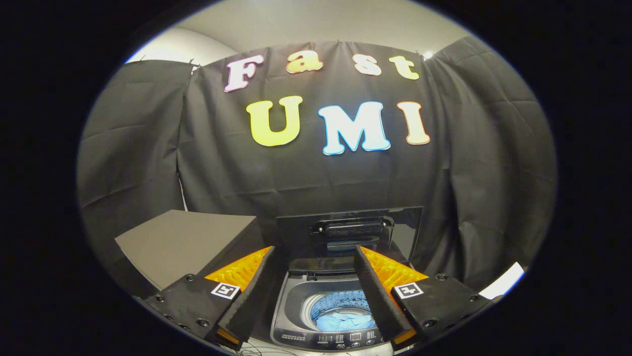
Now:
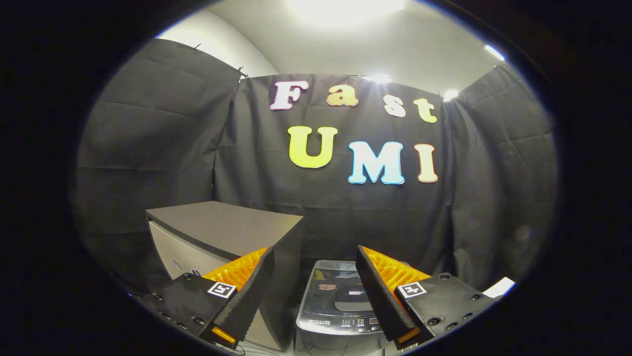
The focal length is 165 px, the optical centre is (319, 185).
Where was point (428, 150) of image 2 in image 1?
[415, 108]
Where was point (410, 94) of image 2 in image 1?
[384, 52]
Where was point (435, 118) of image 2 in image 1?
[416, 75]
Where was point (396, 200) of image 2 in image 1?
[383, 169]
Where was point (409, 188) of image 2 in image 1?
[397, 153]
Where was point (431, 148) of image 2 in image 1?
[417, 105]
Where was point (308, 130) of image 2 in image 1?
[269, 103]
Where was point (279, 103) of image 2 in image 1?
[233, 84]
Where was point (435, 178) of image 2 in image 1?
[426, 139]
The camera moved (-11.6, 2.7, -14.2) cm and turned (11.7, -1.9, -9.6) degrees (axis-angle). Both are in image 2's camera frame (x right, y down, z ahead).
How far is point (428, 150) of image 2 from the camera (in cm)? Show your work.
Same point in image 1: (415, 108)
Lens distortion: too large to triangulate
Depth by eye ≈ 99.6 cm
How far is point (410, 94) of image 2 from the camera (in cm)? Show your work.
Same point in image 1: (384, 52)
Lens distortion: too large to triangulate
Depth by eye ≈ 108.3 cm
